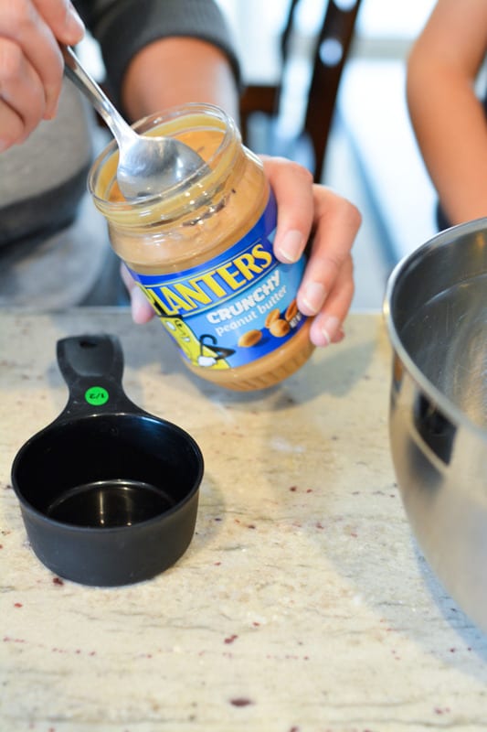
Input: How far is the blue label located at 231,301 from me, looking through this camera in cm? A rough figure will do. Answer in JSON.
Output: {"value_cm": 52}
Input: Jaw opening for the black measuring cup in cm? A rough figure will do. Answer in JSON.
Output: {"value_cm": 8}
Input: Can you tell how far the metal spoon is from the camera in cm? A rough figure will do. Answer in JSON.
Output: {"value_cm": 54}
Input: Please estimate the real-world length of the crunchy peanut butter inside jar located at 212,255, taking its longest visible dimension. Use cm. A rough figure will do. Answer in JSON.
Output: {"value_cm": 13}
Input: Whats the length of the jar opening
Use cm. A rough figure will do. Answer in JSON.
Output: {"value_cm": 7}
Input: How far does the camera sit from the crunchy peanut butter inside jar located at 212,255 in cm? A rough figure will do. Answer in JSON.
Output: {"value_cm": 52}
